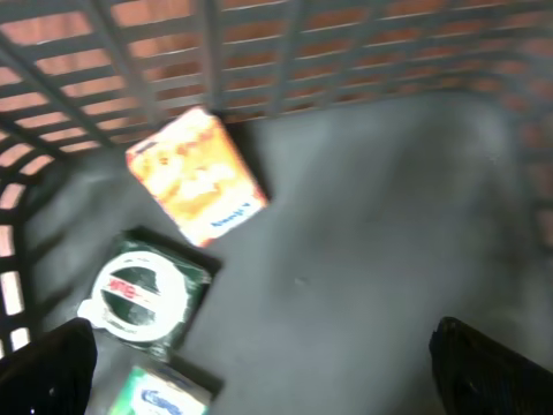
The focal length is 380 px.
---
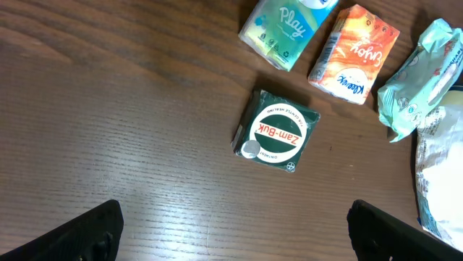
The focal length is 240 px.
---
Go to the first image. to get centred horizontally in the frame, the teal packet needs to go right.
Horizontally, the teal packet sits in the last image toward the right.
